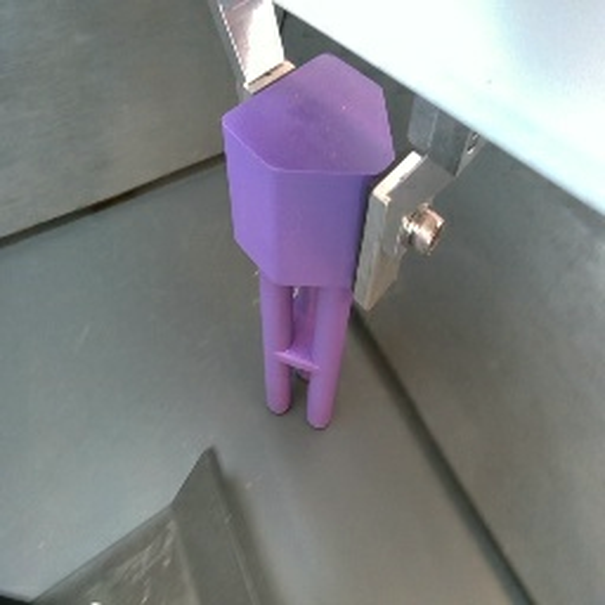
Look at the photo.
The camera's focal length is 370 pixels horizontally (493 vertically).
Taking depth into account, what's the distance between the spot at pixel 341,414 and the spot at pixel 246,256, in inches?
They're about 4.8 inches apart.

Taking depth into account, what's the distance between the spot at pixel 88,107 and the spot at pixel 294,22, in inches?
They're about 7.4 inches apart.

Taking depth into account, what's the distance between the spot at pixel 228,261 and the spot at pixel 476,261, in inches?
They're about 7.0 inches apart.

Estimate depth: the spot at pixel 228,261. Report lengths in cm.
29.5 centimeters or so.

